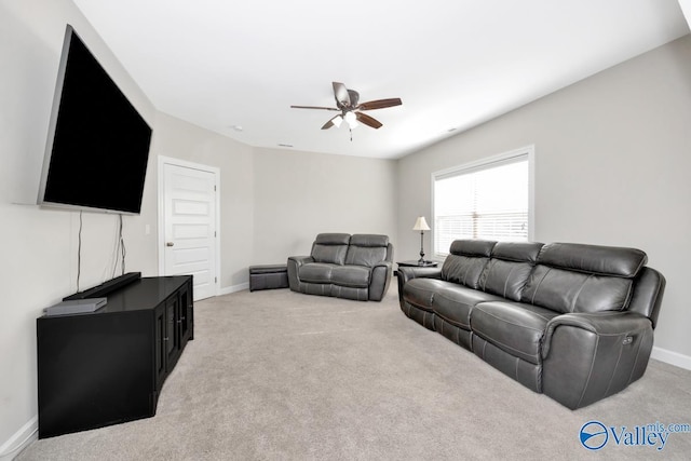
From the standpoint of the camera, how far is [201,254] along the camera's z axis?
4.38m

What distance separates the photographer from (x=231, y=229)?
4.95 m

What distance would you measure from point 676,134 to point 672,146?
0.31 feet

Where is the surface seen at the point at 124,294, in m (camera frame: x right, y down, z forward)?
(-1.65, 0.48, 2.08)

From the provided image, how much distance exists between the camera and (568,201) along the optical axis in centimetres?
307

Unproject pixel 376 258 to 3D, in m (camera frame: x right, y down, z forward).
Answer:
(0.55, 0.50, 4.93)

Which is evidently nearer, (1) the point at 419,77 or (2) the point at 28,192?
(2) the point at 28,192

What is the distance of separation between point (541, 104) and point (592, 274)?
7.23 ft

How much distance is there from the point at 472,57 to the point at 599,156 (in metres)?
1.64

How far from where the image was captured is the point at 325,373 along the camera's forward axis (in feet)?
7.17

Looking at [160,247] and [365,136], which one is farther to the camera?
[365,136]

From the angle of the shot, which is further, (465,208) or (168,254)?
(465,208)

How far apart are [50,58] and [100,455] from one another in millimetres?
2274

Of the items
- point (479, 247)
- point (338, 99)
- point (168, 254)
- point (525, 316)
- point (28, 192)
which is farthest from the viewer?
point (168, 254)

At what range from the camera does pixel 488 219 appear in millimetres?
4168

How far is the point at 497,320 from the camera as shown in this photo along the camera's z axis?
213 centimetres

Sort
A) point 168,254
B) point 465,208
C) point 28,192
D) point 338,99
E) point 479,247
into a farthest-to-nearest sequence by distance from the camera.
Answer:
1. point 465,208
2. point 168,254
3. point 479,247
4. point 338,99
5. point 28,192

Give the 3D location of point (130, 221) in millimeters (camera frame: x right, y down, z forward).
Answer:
(-2286, -92, 2945)

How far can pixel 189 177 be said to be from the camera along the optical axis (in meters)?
4.14

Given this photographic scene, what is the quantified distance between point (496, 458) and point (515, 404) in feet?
1.80

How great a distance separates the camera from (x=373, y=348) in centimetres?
263

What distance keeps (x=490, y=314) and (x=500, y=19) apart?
2.23 meters

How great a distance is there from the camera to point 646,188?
2.46 meters
